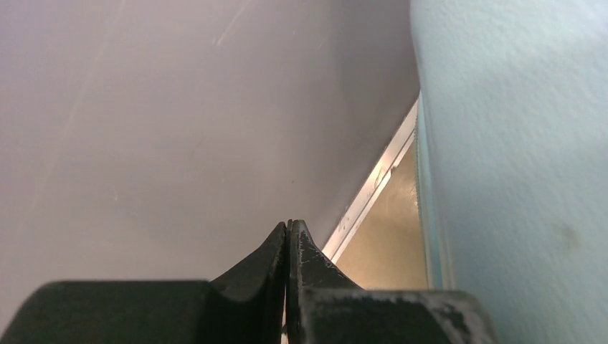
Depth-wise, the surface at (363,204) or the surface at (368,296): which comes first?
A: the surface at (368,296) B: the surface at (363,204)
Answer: A
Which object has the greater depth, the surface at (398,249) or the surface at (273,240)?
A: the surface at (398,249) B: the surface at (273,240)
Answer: A
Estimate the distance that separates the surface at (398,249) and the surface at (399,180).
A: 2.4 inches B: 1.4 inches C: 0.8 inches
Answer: A
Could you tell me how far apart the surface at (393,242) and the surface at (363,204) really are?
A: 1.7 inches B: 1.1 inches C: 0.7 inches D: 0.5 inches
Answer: A
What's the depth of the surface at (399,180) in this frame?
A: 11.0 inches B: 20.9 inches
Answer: A
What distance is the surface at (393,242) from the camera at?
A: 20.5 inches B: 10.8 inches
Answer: B
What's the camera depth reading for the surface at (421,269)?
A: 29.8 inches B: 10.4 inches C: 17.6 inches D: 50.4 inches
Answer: B
